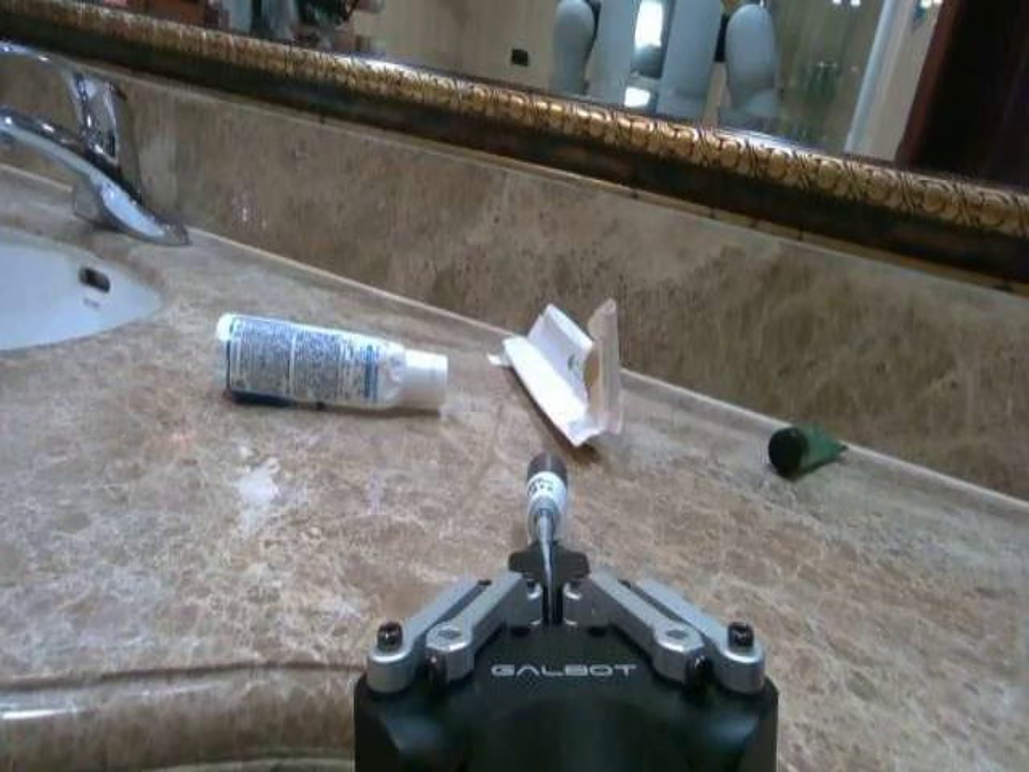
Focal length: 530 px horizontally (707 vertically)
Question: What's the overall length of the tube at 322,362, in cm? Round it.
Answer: about 14 centimetres

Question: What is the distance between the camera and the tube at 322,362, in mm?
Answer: about 321 millimetres

